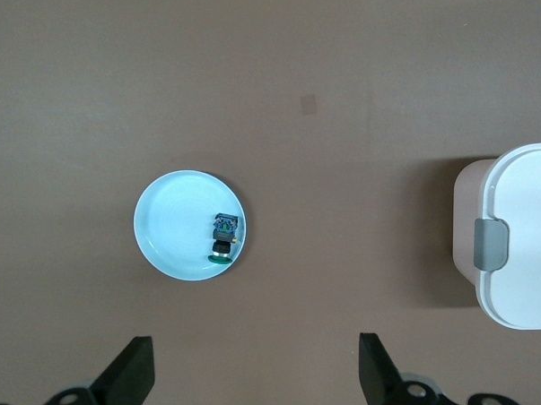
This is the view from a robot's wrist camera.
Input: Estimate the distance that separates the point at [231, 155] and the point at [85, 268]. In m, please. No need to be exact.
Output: ~0.32 meters
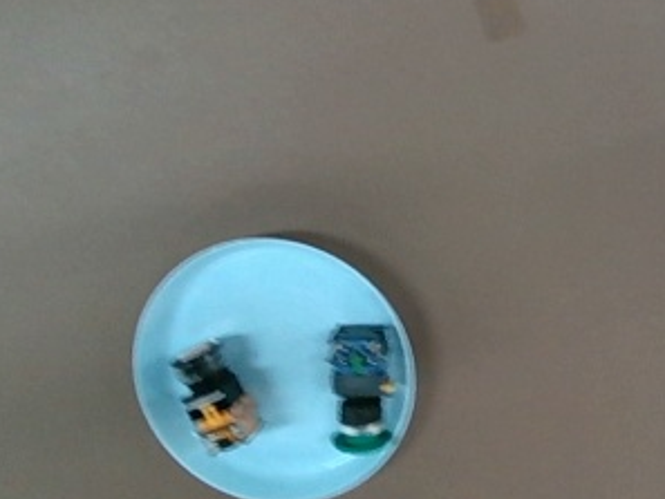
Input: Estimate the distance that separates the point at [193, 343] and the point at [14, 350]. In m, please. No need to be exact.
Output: ~0.13 meters
